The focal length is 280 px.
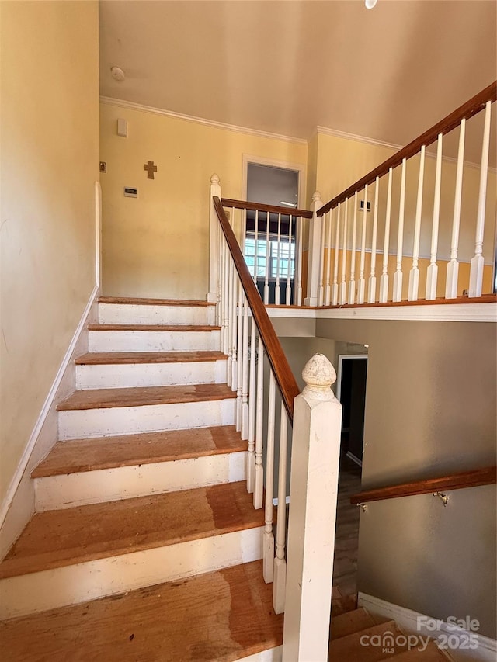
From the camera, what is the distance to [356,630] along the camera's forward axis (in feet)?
5.82

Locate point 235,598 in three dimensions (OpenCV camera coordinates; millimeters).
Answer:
(-45, 946, 997)

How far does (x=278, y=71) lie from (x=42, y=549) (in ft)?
12.3

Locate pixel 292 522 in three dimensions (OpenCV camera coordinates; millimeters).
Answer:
(126, 551, 811)

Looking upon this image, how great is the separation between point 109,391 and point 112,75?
3076mm

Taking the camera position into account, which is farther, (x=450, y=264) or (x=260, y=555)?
(x=450, y=264)

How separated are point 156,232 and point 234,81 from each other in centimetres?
170

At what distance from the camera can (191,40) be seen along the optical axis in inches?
93.9

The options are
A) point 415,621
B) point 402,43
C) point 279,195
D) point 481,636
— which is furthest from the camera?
point 279,195

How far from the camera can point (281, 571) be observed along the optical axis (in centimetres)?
93

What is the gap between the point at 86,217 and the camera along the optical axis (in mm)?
1821

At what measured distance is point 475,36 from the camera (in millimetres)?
2311

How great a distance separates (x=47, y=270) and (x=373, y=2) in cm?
219

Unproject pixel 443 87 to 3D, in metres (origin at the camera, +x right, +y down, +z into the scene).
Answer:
(1.93, -2.42, 2.80)

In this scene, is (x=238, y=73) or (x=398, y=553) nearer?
(x=398, y=553)

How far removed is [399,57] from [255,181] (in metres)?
2.28

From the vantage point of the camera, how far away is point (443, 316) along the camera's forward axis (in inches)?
58.0

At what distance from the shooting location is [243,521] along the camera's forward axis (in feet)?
3.67

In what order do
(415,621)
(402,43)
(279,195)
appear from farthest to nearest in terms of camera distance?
1. (279,195)
2. (402,43)
3. (415,621)

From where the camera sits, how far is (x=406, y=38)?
7.72 ft

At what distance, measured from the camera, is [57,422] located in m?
1.35

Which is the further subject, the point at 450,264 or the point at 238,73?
the point at 238,73

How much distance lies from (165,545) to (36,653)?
0.41 metres
